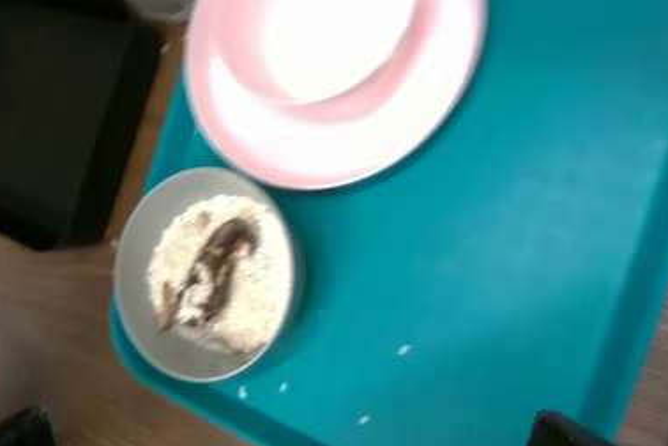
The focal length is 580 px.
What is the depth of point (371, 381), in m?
0.324
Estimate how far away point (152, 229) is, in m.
0.360
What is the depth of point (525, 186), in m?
0.299
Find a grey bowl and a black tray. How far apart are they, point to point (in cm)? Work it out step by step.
Grey bowl: at (177, 356), depth ≈ 34.0 cm
Black tray: at (20, 61), depth ≈ 47.2 cm
Gap in the image plane ≈ 26.5 cm
Depth gap = 47.2 - 34.0 = 13.2 cm
Straight-line distance = sqrt(gap in the image plane^2 + depth gap^2) = sqrt(26.5^2 + 13.2^2) = 29.6 cm
